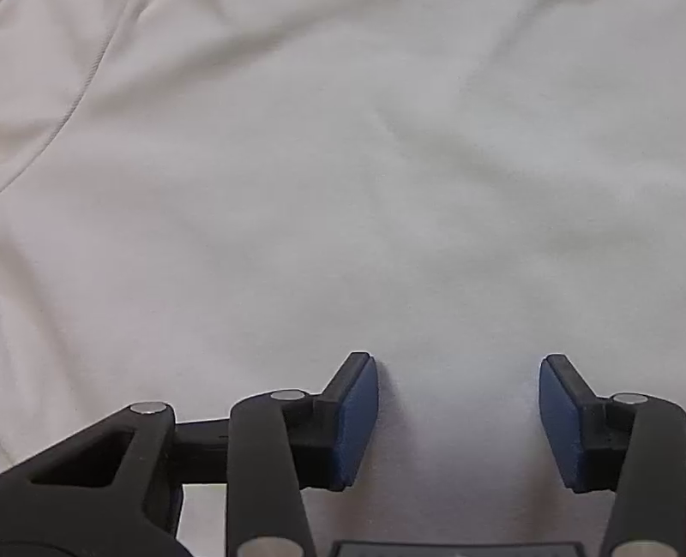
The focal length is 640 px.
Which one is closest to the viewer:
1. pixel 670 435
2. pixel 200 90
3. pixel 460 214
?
pixel 670 435

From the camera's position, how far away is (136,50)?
0.24m

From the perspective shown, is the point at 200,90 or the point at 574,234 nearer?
the point at 574,234

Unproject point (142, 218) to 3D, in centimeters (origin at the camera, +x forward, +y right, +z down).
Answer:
(20.5, -6.7, -1.8)

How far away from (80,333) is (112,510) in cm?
13.9

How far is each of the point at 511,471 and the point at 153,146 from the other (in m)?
0.16

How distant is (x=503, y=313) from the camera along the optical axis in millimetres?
171

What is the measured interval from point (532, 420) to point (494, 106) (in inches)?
3.73

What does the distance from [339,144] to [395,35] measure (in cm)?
4.6

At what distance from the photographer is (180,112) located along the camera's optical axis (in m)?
0.22

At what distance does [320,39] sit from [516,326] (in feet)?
0.40

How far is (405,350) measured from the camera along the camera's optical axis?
177 millimetres

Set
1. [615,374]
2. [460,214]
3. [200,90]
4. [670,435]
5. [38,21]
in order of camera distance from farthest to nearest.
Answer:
[38,21] > [200,90] > [460,214] > [615,374] > [670,435]

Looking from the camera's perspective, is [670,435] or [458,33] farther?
[458,33]

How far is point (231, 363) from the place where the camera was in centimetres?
18.4

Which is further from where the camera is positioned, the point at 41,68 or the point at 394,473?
the point at 41,68

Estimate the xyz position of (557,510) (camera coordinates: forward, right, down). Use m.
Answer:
(0.152, 0.053, 0.061)

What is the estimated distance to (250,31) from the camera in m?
0.22

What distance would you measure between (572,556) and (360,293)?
0.13 meters

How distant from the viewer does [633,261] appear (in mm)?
165

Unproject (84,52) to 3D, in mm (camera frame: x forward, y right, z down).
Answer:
(247, -115, -92)

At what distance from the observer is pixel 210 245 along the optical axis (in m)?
0.20

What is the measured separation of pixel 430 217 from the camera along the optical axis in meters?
0.18
